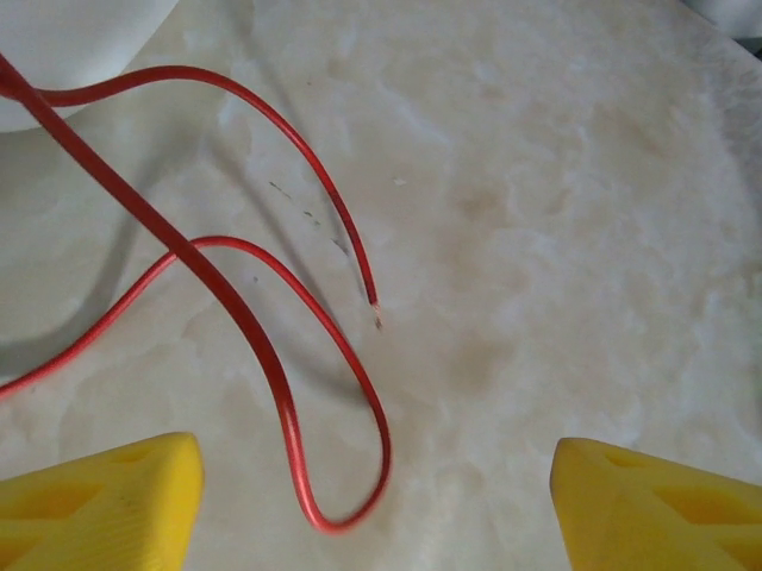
1. From the tips of the fingers, how far is it to the white bowl at (67, 44)? Round it.
17 centimetres
